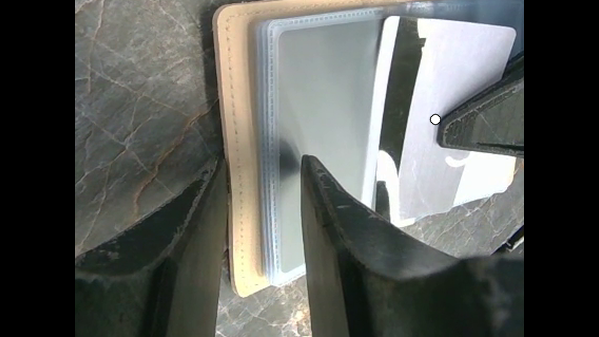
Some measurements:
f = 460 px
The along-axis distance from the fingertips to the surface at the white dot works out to 0.033 meters.
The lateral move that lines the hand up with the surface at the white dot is 0.070 meters to the right.
